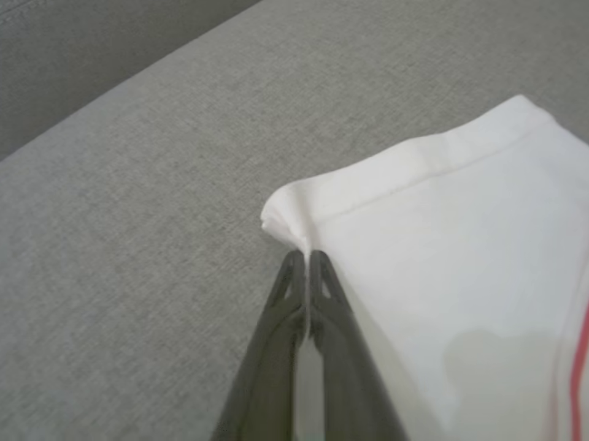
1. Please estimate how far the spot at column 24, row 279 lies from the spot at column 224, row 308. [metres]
0.072 m
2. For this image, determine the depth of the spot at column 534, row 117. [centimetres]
12.0 cm
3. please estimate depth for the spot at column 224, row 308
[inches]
3.8 in
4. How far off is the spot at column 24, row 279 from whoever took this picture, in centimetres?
10.3 cm
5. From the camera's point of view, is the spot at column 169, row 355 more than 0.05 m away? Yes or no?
yes
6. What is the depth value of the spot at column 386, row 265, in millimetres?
98 mm
